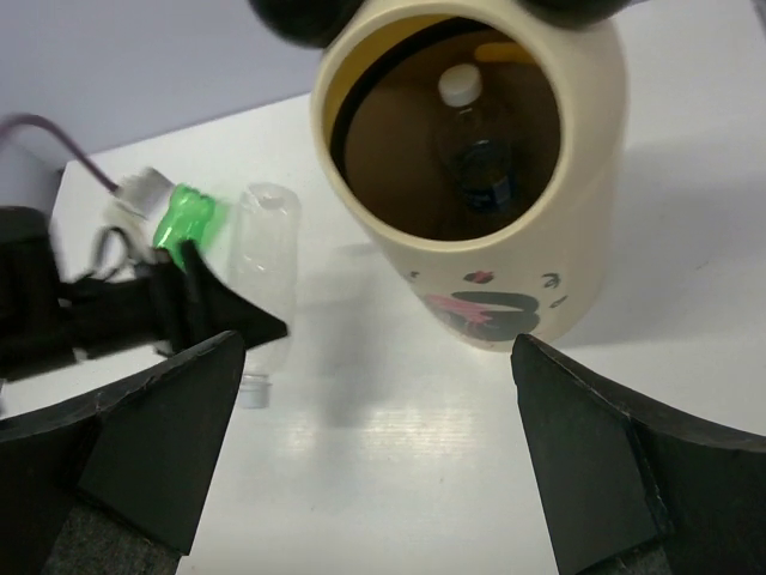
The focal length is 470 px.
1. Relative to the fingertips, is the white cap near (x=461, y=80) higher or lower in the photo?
In the photo, the white cap near (x=461, y=80) appears higher than the fingertips.
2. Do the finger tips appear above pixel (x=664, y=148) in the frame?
No.
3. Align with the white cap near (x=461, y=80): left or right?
right
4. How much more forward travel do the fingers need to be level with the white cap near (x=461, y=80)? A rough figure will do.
About 26 cm along the axis.
